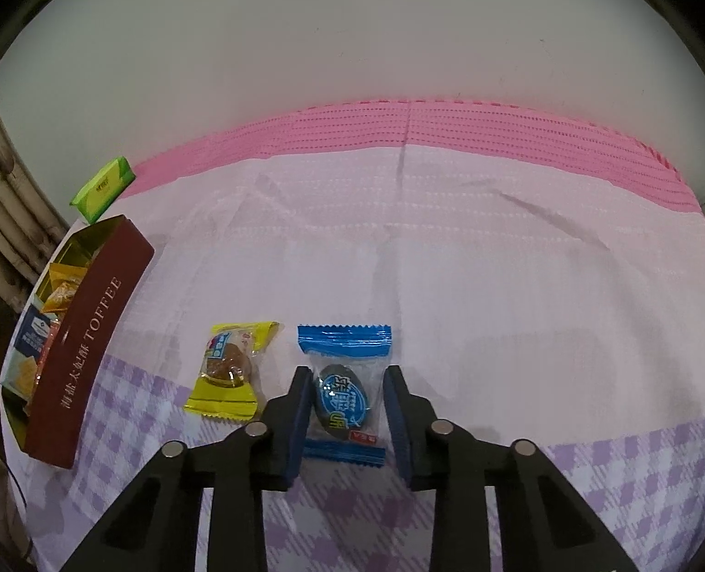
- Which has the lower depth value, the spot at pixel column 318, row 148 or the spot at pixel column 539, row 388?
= spot at pixel column 539, row 388
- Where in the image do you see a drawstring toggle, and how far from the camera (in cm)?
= can't see any drawstring toggle
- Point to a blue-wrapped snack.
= column 343, row 392
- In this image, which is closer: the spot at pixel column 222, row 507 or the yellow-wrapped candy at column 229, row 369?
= spot at pixel column 222, row 507
